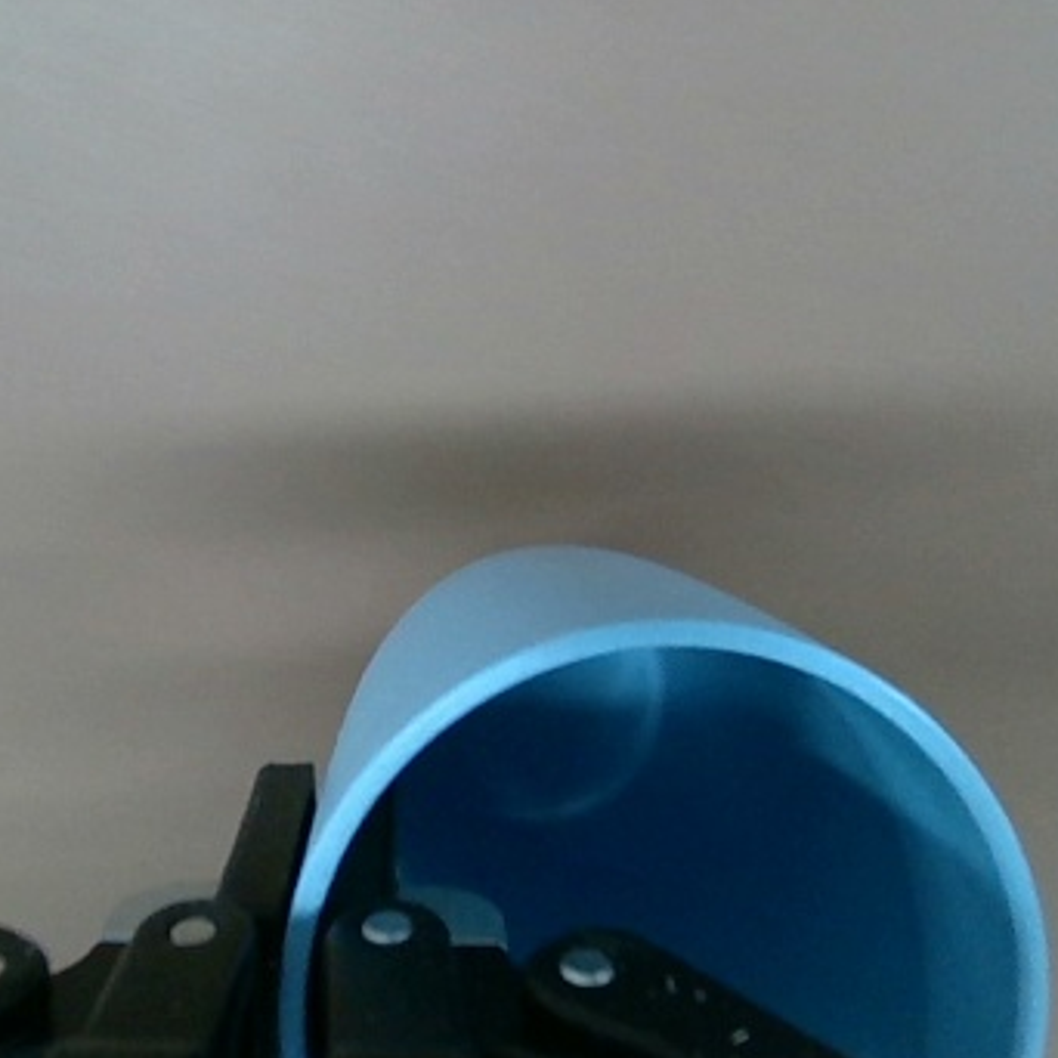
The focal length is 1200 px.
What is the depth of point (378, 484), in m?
0.320
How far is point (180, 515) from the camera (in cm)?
32.0
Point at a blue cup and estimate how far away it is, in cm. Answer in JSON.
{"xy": [604, 744], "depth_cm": 23.8}
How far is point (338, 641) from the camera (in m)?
0.327
